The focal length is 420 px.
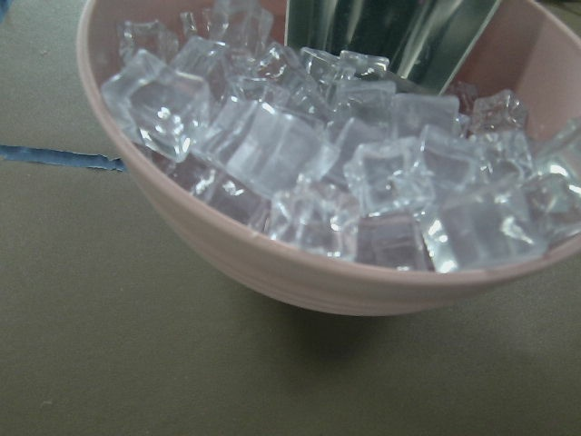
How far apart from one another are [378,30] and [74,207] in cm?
18.3

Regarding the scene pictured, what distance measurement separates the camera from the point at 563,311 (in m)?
0.226

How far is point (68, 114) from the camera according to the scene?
0.828 ft

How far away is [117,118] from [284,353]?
0.128 m

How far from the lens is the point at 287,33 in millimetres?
214

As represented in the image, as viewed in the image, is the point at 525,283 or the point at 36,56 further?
the point at 36,56

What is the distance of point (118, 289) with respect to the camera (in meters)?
0.208

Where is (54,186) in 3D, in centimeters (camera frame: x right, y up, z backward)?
(-12.9, 1.8, -23.0)

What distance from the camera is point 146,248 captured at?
21.9 cm

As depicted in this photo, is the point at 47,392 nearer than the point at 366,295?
No

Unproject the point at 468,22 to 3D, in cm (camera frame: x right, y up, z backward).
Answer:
(8.3, 9.3, -19.7)

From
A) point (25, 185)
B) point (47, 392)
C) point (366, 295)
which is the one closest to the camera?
point (366, 295)

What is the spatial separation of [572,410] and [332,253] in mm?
167

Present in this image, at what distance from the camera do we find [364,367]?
20.2 cm

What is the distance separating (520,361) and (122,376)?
0.192m

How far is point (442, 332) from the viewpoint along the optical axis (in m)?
0.214

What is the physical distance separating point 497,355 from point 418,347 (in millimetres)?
41

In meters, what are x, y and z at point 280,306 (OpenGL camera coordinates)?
(-0.005, -0.043, -0.212)

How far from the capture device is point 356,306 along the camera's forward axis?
12.8 centimetres

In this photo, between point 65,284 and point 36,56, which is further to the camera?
point 36,56

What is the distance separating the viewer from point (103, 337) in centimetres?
19.7

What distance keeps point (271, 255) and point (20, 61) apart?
0.862ft

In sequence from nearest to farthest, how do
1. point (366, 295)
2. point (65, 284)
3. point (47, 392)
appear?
1. point (366, 295)
2. point (47, 392)
3. point (65, 284)
